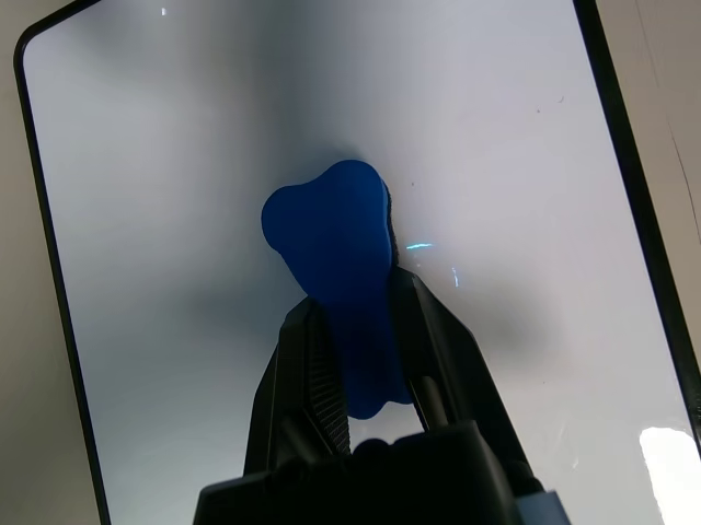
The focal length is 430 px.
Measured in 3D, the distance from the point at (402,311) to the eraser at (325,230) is 4 centimeters.
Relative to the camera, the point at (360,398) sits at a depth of 13 centimeters.
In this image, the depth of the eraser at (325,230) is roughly 13 centimeters.
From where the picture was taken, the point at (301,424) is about 9 centimeters away.
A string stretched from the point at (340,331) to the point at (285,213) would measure 4 centimeters.
